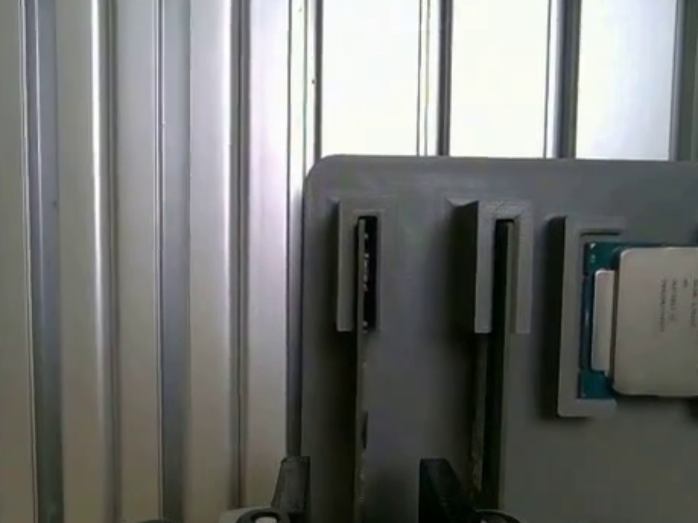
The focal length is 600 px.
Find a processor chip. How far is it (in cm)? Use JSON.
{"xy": [671, 312], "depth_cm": 16.7}
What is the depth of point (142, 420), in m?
0.189
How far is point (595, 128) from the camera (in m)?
0.185
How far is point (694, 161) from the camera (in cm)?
18.0
